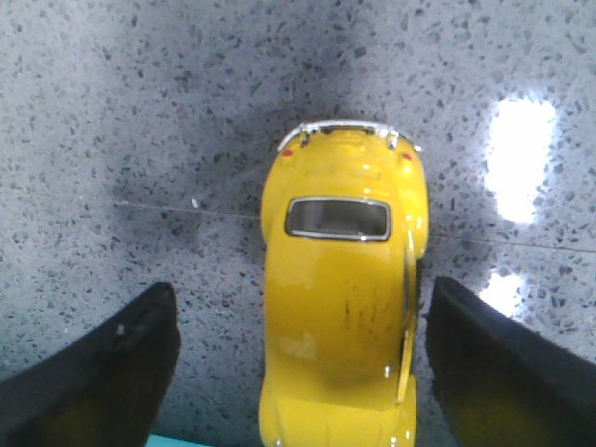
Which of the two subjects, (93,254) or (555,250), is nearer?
(555,250)

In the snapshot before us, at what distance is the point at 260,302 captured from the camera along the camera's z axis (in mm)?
155

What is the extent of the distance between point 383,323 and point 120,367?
59 mm

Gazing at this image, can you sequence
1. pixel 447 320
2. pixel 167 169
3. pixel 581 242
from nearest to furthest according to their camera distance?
pixel 447 320
pixel 581 242
pixel 167 169

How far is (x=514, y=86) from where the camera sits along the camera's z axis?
12.7 centimetres

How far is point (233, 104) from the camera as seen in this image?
14.3 cm

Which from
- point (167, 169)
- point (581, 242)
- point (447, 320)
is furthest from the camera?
point (167, 169)

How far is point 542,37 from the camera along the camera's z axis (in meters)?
0.123

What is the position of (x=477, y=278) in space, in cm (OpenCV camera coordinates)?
(5.4, 2.2, 14.0)

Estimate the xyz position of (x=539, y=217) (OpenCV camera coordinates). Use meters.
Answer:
(0.069, 0.004, 0.133)

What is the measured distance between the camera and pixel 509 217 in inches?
5.28

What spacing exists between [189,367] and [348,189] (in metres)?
0.097

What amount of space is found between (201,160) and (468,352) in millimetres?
99

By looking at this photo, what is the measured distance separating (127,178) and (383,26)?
0.095 m

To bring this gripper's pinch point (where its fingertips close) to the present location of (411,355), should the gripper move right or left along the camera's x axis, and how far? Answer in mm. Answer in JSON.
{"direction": "right", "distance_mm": 29}

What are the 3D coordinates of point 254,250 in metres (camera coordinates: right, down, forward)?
(-0.015, 0.015, 0.152)

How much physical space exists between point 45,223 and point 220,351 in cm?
7.7

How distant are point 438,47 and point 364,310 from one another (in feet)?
0.246

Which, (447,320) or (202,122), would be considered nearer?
(447,320)

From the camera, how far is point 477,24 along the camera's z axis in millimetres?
125

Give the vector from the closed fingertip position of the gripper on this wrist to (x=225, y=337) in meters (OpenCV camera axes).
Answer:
(-0.025, 0.013, 0.045)

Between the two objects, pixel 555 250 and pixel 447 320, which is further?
pixel 555 250

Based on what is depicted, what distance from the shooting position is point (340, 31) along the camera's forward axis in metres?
0.132

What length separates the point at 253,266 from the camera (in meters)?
0.153

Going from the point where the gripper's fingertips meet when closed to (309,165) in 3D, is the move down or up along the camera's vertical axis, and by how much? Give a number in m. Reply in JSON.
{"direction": "up", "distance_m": 0.043}

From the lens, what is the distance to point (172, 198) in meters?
0.154

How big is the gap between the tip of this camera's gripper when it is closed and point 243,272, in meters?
0.043
